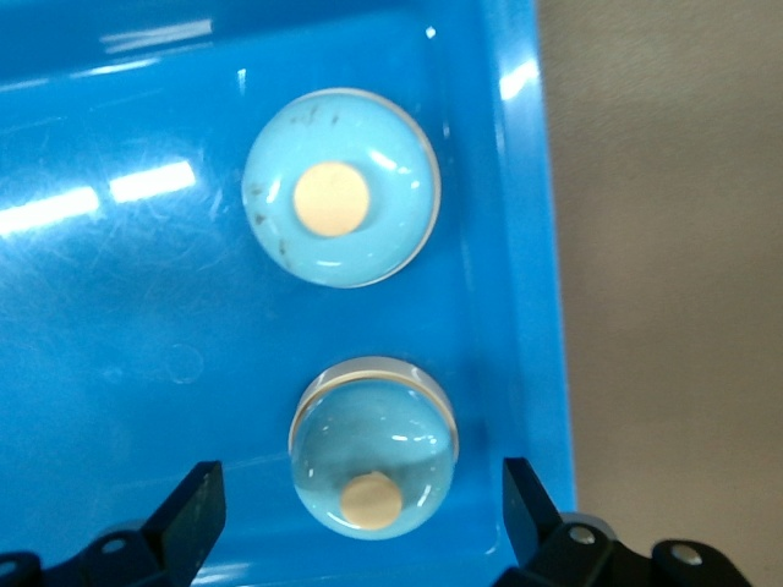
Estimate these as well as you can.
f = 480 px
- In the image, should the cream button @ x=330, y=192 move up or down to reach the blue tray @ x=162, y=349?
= down
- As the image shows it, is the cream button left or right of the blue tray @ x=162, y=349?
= right
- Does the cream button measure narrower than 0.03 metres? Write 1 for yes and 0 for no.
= 1
